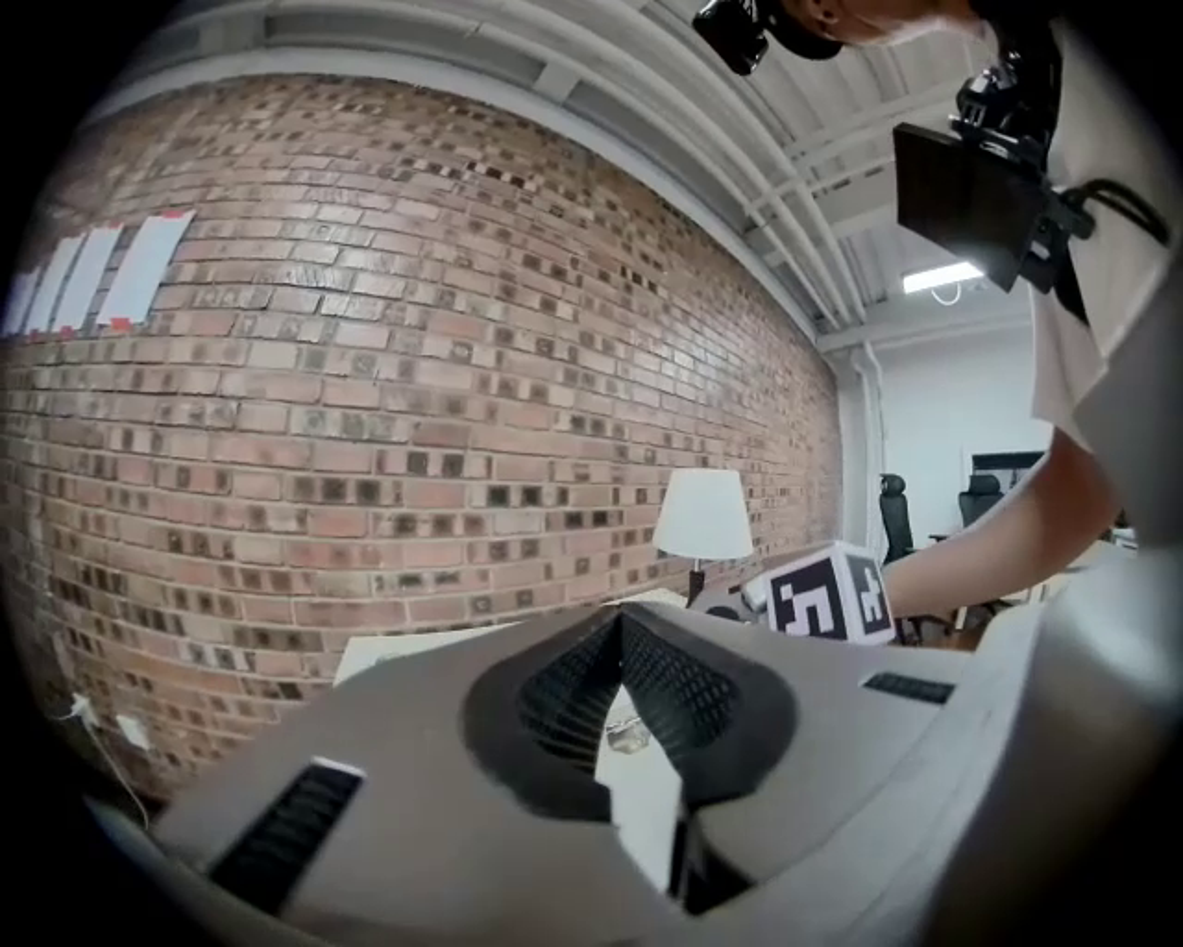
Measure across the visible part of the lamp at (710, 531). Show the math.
Real size ≈ 19.2 cm
Endpoints: (653, 542), (747, 525)
Apparent size = √((747 - 653)² + (542 - 525)²) = 96 px
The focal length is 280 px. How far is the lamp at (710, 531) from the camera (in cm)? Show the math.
Depth = focal length · real size / apparent size = 280 · 19.2 / 96 = 56.0 cm
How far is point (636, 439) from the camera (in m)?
0.787
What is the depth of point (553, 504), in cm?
63.9
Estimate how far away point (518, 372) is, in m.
0.598
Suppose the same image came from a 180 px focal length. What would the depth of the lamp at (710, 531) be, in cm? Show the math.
Depth = focal length · real size / apparent size = 180 · 19.2 / 96 = 36.0 cm
